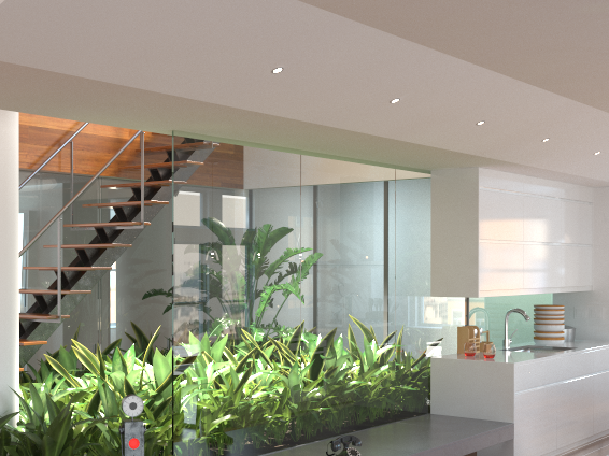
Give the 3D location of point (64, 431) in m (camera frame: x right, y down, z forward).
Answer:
(-1.16, 0.99, 4.51)

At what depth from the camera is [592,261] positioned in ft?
30.6

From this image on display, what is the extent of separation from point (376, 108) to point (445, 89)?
38 cm

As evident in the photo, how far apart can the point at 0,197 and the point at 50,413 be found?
120 cm

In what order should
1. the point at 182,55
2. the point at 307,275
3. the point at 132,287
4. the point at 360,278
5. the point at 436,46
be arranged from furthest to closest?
the point at 132,287 → the point at 360,278 → the point at 307,275 → the point at 436,46 → the point at 182,55

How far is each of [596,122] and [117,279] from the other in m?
4.01

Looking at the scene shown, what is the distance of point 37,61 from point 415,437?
3996 mm

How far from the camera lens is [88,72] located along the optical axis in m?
3.69

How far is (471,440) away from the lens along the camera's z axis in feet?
21.4

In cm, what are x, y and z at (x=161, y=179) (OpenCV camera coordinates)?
(-115, -40, 769)

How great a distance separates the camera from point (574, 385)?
810 centimetres

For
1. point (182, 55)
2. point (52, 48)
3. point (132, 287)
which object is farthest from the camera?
point (132, 287)

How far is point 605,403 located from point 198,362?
4.80 meters

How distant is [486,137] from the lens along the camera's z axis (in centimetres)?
622

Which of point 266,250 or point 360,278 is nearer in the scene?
point 266,250

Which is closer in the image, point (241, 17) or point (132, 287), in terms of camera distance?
point (241, 17)

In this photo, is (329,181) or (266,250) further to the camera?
(329,181)

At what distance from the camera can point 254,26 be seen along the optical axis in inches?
147

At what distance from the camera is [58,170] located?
746cm

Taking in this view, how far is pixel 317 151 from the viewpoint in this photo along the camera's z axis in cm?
623

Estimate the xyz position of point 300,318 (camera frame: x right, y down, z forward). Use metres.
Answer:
(-0.02, 0.58, 6.12)

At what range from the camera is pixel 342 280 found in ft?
21.4

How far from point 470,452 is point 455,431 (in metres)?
0.22
